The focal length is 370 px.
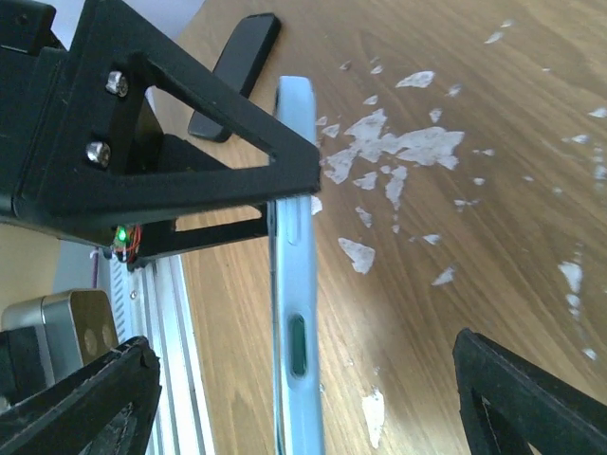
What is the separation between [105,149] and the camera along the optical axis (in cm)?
9.9

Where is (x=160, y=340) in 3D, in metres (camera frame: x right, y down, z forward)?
(-0.139, 0.108, 0.355)

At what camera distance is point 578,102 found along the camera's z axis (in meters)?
0.192

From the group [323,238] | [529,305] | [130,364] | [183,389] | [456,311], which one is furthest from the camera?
[183,389]

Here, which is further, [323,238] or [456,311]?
[323,238]

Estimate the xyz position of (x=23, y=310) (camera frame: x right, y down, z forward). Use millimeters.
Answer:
(-94, 27, 122)

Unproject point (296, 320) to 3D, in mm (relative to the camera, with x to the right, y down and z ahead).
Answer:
(-3, 29, 115)

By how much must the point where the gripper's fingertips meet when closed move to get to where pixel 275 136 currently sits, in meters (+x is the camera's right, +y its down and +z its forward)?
(-0.010, -0.062, 0.022)

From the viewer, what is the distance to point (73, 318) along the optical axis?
0.414 feet

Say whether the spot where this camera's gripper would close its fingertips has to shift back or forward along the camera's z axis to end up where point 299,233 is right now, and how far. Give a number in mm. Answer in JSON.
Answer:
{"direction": "forward", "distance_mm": 23}

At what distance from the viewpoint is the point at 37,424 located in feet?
0.191

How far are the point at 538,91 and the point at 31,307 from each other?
0.259m

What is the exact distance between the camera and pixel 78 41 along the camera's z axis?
9.6 cm

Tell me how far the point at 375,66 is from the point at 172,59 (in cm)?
22.1

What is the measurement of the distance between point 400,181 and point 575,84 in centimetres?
10.5

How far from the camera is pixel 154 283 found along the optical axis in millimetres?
393

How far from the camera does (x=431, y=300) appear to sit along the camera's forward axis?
8.20 inches

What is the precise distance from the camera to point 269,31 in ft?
1.263

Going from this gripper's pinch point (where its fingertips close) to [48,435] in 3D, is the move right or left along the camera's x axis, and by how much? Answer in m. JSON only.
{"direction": "left", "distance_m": 0.040}

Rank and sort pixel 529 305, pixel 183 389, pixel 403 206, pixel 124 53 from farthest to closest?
pixel 183 389
pixel 403 206
pixel 529 305
pixel 124 53

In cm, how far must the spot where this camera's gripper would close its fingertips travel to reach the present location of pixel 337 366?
14.7

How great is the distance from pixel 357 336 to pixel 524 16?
0.729 feet

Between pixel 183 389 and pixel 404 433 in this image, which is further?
pixel 183 389

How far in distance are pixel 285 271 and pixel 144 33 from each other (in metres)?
0.080

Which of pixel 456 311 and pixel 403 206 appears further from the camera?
pixel 403 206

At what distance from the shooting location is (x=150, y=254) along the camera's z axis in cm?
18.4

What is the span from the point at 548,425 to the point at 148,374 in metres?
0.081
